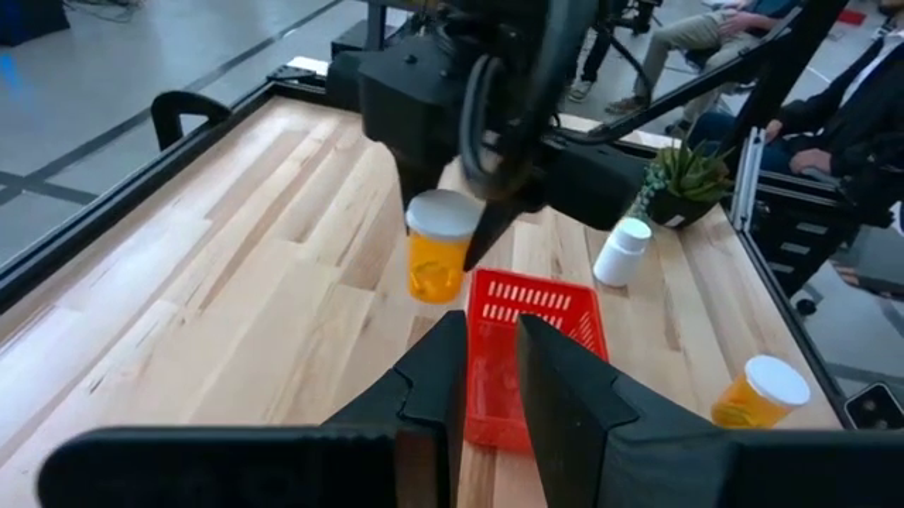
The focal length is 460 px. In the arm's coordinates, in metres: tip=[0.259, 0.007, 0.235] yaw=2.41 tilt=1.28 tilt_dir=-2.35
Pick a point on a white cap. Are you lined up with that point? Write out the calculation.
White cap: pixel (777, 381)
Spot straight below the gripper: below the image
Offset right in the image ≈ 0.271 m
Offset up in the image ≈ 0.150 m
Image right, in the arm's axes = (cos(yaw), sin(yaw)) = (cos(2.41), sin(2.41)) = (-0.744, 0.668)
Image up, in the arm's axes = (-sin(yaw), cos(yaw)) = (-0.668, -0.744)
Move = offset right × image right + offset up × image up = 0.271 × (-0.744, 0.668) + 0.150 × (-0.668, -0.744) = (-0.302, 0.069) m
Target = tip + move = (0.259, 0.007) + (-0.302, 0.069) = (-0.043, 0.076) m
Length of the move = √((-0.302)² + 0.069²) = 0.310 m
Lined up (within 0.02 m)? 0.310 ≥ 0.02, so no
